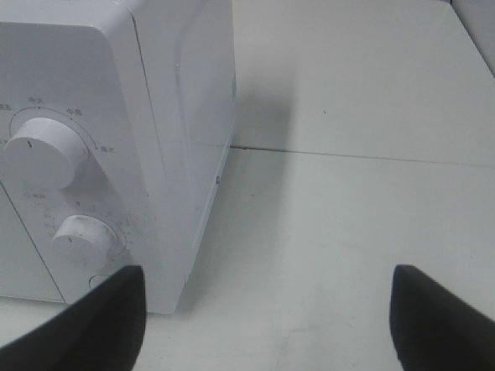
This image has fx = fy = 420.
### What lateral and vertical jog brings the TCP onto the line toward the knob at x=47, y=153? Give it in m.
left 0.112 metres, then up 0.010 metres

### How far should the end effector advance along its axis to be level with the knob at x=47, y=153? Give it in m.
0.111 metres

